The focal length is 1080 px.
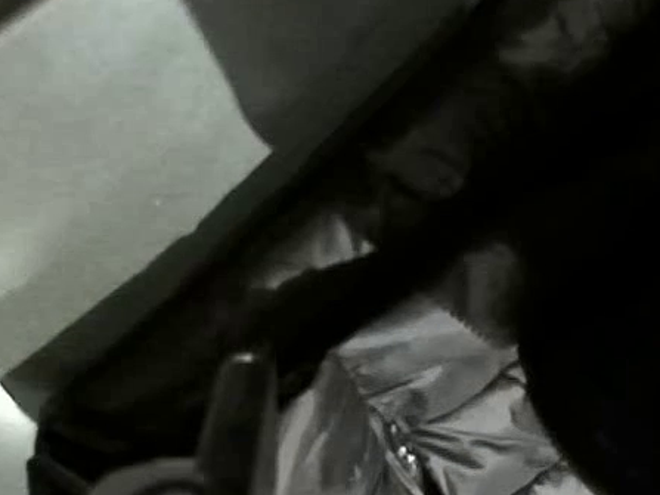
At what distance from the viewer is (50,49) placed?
222 mm

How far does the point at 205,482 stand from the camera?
12.0cm

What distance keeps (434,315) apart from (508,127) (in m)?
0.05

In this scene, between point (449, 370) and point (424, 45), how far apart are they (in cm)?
8.0

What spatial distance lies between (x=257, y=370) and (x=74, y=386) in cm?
12.8

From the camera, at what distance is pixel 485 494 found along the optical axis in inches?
12.01

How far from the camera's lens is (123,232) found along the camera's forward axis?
0.25 meters

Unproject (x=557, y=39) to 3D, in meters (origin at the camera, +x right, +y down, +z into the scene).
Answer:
(0.051, -0.047, 0.244)

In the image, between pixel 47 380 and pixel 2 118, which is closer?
pixel 2 118

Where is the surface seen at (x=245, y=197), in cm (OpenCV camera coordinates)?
(-2.0, -1.2, 25.8)

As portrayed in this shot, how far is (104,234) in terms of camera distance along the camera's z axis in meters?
0.25

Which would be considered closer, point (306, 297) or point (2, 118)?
point (2, 118)

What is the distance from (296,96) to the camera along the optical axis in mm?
248

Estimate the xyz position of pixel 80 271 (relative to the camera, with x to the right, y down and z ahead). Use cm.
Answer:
(-5.8, 0.6, 25.3)

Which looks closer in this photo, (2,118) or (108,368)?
(2,118)

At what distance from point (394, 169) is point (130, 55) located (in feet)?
0.21

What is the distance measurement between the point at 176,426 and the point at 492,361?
0.08 metres

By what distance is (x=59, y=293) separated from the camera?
0.26 metres

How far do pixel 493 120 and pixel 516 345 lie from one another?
57 mm

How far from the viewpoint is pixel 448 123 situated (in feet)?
0.81

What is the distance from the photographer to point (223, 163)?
0.823ft
